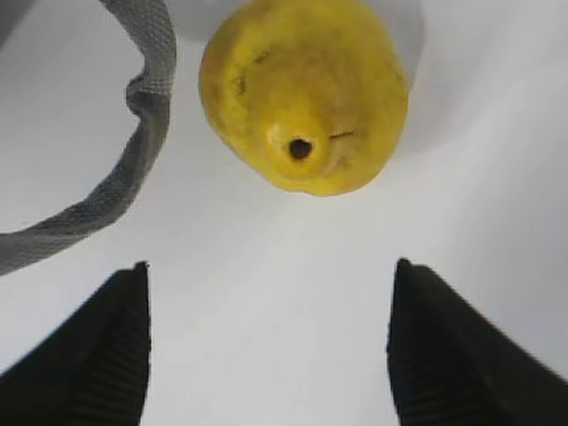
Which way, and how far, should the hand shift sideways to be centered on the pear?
Right 1.3 cm
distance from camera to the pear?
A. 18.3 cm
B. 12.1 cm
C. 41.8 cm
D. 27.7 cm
A. 18.3 cm
